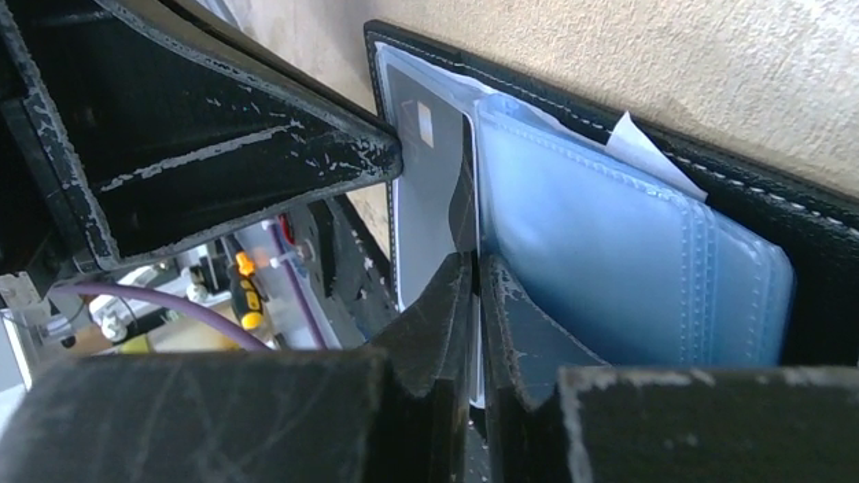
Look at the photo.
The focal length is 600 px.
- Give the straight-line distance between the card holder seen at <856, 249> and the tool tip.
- around 92 millimetres
